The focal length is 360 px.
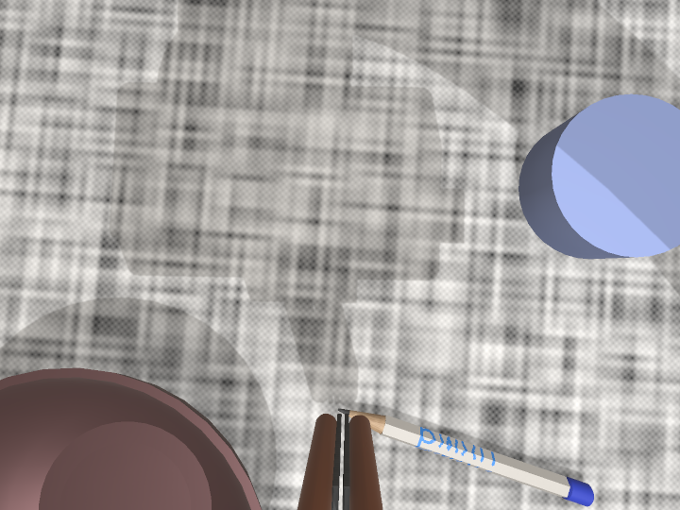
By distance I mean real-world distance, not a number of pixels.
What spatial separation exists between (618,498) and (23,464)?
0.796 ft

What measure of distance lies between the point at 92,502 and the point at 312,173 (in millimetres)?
163

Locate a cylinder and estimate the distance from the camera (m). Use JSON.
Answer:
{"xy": [607, 180], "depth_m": 0.132}

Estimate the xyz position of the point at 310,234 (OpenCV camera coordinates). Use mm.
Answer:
(-13, -9, 155)

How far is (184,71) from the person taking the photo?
0.158 m

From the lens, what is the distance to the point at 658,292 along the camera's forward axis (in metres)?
0.155

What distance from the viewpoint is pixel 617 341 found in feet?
0.506

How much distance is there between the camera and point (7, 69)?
0.518ft

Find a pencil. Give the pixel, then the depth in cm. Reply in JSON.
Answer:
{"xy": [479, 457], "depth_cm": 14.4}

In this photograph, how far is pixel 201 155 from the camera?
0.157m

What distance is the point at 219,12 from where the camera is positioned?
15.9cm

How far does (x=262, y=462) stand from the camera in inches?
5.97

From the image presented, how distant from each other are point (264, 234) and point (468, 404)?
11.3 centimetres

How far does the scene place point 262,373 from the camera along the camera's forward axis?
0.153 meters

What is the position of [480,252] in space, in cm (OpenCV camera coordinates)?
(6.0, -0.1, 15.5)

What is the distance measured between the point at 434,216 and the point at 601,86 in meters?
0.093
